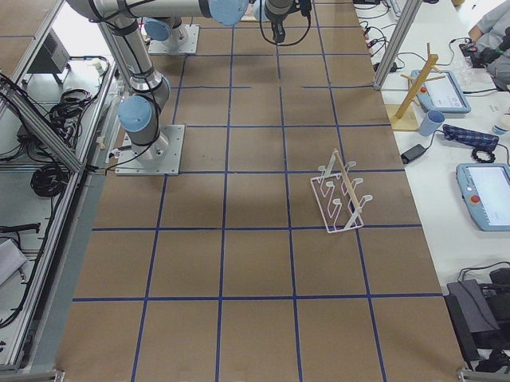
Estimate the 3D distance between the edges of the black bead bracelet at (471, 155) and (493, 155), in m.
0.095
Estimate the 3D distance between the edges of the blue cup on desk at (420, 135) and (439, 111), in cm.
12.3
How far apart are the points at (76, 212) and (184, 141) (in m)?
1.199
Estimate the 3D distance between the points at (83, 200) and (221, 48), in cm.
138.9
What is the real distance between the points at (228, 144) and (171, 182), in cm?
28.7
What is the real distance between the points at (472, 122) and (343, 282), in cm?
106.4
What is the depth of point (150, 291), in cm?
95.7
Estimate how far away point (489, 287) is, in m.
0.966
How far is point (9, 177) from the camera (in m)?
1.945
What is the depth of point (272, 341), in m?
0.882
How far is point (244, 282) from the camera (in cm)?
97.0
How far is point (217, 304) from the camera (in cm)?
93.6
